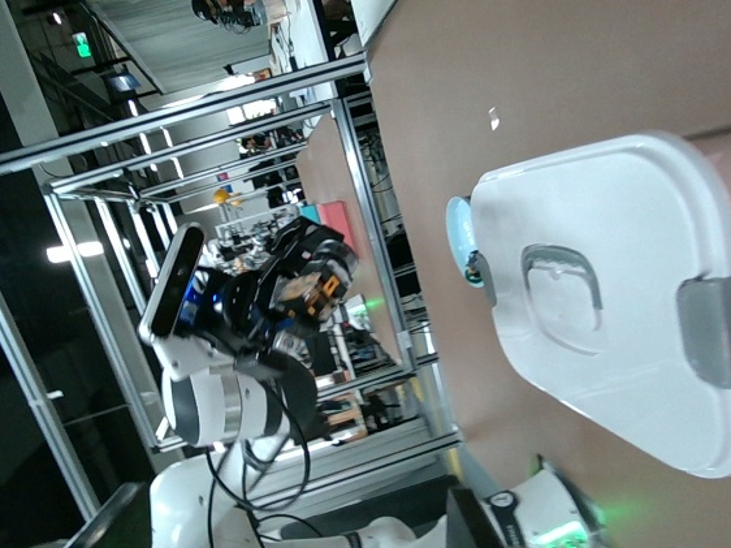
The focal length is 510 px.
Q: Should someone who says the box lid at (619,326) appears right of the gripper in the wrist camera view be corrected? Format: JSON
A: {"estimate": "no"}
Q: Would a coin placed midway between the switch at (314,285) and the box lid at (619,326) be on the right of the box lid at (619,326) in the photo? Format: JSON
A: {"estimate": "no"}
